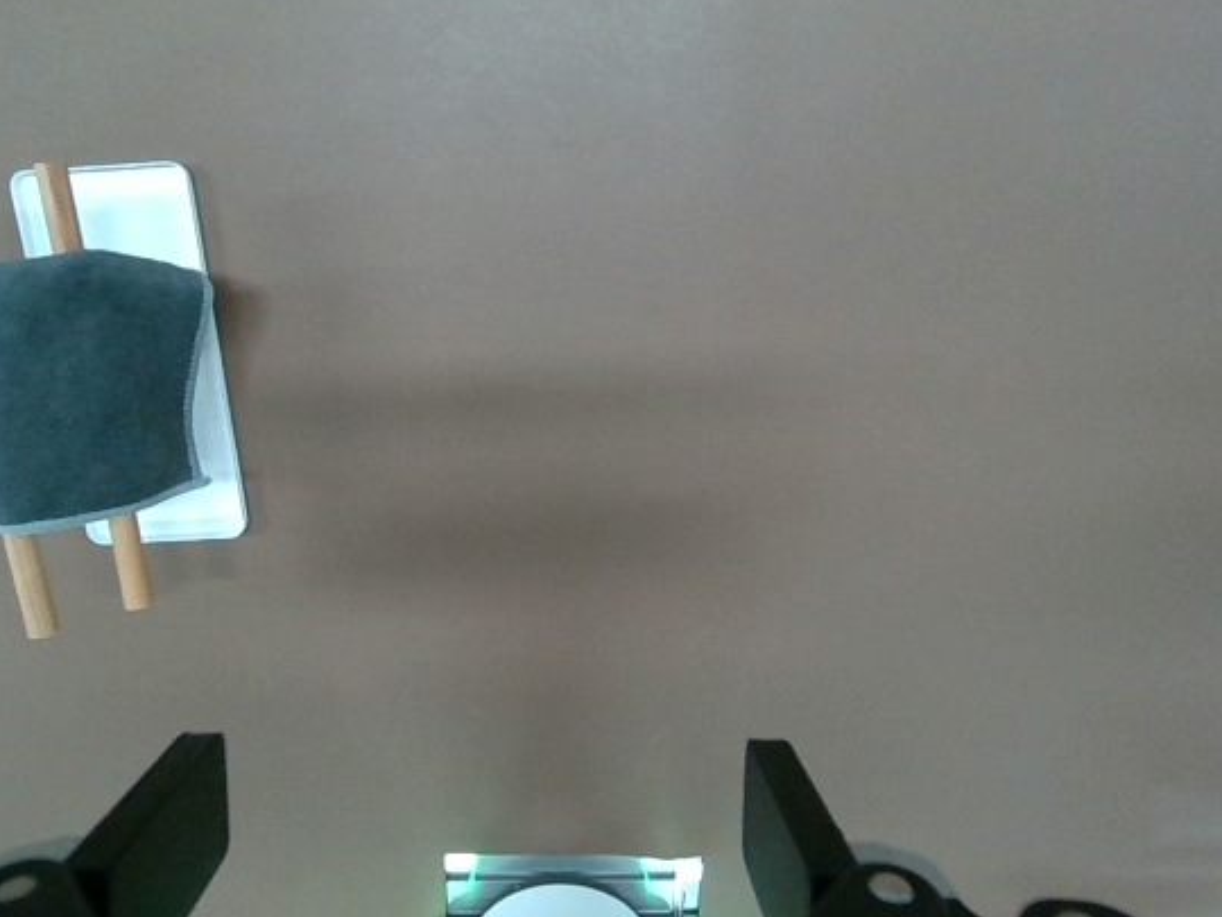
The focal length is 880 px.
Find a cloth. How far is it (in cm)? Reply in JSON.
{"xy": [69, 349], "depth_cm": 43.6}
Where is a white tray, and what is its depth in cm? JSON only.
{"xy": [134, 207], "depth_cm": 52.8}
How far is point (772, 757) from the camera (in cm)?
13.9
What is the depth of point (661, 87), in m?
0.51
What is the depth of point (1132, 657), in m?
0.62
